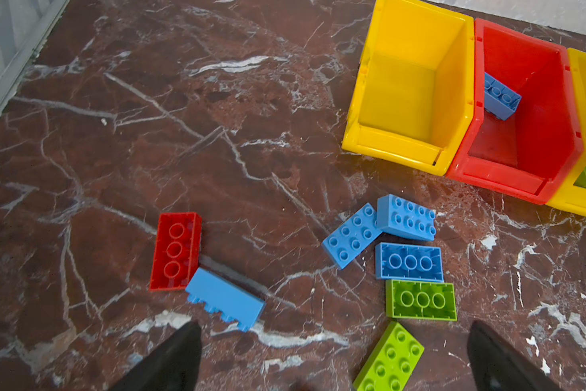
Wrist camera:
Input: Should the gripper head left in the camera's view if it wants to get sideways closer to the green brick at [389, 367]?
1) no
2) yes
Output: 1
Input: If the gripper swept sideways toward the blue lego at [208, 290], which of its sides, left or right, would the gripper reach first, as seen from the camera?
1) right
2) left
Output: 1
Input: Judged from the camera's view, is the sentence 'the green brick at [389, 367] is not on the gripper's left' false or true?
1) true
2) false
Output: 1
